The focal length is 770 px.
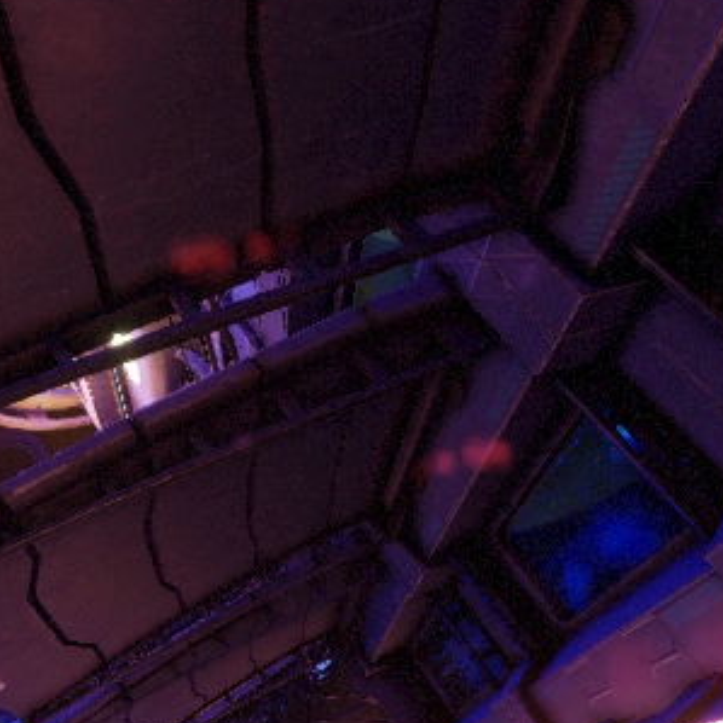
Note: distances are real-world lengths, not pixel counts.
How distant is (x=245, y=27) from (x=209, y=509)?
4.14m

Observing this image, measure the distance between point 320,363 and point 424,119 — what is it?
194 centimetres

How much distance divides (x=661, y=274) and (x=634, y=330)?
2.63ft

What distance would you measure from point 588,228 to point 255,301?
1990 millimetres

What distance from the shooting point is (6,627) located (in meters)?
5.46

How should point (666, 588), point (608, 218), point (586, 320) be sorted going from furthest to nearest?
point (666, 588) → point (586, 320) → point (608, 218)

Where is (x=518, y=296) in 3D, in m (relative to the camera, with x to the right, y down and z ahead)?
(1.02, -0.42, 5.02)

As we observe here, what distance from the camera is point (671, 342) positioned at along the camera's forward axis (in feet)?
15.9

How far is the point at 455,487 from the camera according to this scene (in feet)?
24.0

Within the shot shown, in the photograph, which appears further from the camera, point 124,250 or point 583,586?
point 583,586

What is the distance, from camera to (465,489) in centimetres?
716

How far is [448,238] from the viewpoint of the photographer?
4154 millimetres

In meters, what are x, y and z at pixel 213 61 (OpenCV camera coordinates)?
(-0.56, -1.14, 2.95)

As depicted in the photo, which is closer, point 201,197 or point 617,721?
point 201,197

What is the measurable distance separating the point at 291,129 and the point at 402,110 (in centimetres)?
63

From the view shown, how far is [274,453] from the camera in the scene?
240 inches

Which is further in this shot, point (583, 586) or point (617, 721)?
point (583, 586)

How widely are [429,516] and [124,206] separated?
5656 millimetres

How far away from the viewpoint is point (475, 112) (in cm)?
406

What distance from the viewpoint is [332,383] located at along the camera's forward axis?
570cm

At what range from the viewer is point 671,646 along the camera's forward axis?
5559 millimetres

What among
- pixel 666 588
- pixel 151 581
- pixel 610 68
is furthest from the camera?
pixel 151 581

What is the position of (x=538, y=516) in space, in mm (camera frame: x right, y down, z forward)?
(1767, 1550, 7704)
